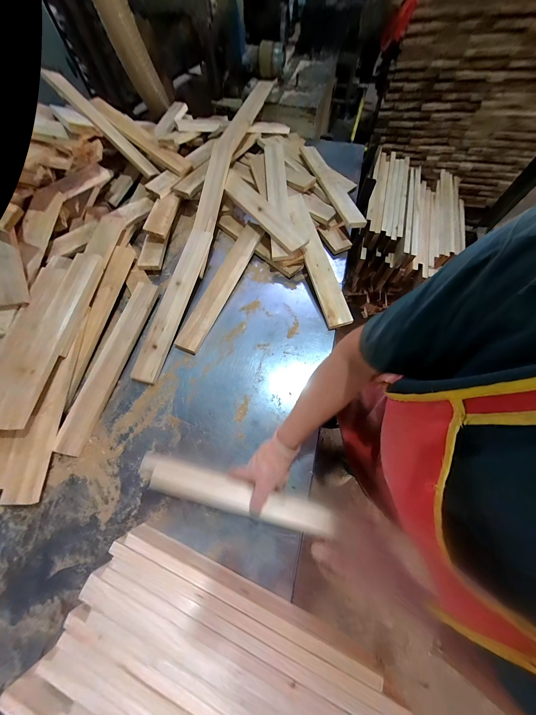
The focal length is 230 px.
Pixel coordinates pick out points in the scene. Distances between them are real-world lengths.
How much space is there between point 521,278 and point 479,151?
223.4 cm

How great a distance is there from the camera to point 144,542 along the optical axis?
434 mm

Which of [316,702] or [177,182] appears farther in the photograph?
[177,182]

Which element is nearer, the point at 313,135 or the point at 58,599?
the point at 58,599

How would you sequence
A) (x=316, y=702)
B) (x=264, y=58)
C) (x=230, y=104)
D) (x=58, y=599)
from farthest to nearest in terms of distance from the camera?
(x=230, y=104), (x=264, y=58), (x=58, y=599), (x=316, y=702)

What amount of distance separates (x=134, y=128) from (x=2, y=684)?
157.0 cm

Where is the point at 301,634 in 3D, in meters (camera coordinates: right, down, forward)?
(0.056, 0.461, 0.380)

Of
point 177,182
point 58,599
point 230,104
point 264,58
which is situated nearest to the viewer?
point 58,599

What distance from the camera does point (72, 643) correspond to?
1.252ft

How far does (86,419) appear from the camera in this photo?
581mm

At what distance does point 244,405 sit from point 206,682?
1.494ft

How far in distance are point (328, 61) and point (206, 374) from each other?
1.823 m

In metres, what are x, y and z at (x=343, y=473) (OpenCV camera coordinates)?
(0.384, 0.590, 1.160)

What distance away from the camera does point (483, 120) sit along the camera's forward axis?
1.337 metres

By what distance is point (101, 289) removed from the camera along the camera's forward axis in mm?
710

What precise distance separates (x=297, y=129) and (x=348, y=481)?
1777 millimetres

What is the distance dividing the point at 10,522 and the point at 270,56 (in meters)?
1.915

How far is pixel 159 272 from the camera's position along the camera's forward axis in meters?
0.792

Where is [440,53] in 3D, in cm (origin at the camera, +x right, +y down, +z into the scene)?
(85.8, -151.5, 113.7)

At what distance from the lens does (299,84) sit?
45.14 inches

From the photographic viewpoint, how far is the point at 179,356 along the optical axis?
0.650 meters

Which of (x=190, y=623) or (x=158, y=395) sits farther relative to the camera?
(x=158, y=395)

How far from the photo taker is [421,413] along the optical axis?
223 millimetres
